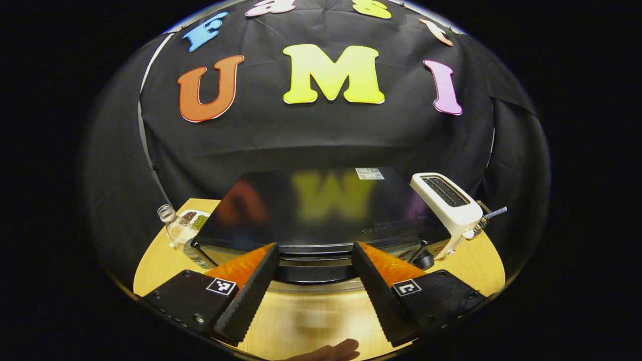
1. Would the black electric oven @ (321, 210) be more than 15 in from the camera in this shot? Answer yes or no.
no
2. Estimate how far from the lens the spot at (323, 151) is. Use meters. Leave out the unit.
0.493
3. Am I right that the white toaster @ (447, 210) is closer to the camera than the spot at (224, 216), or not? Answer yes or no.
no
